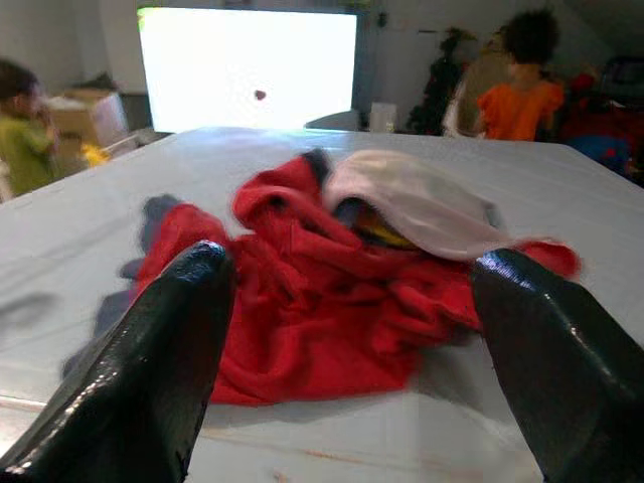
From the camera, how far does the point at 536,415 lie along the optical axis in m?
0.075

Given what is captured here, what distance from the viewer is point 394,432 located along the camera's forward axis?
17.5 centimetres

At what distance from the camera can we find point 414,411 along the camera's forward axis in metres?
0.185

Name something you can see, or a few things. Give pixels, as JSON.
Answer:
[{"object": "pale cloth", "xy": [401, 206]}]

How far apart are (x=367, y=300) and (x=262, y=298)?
0.183 ft

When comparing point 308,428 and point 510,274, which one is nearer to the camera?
point 510,274

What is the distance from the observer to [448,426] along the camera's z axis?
0.180 m

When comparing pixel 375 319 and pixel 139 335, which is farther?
pixel 375 319

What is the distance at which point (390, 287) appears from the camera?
0.711 ft

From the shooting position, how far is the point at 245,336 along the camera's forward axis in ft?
0.649

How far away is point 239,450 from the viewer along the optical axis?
16.2 centimetres

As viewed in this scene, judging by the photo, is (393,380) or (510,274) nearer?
(510,274)

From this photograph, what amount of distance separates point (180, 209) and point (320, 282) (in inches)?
4.40

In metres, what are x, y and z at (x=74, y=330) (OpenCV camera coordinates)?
(-0.139, 0.053, 0.230)

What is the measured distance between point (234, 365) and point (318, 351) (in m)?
0.041

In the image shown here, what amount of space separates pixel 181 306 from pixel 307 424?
0.412 feet

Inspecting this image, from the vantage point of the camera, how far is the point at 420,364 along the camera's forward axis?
208 mm

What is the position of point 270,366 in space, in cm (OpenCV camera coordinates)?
(-2.4, 6.1, 19.2)
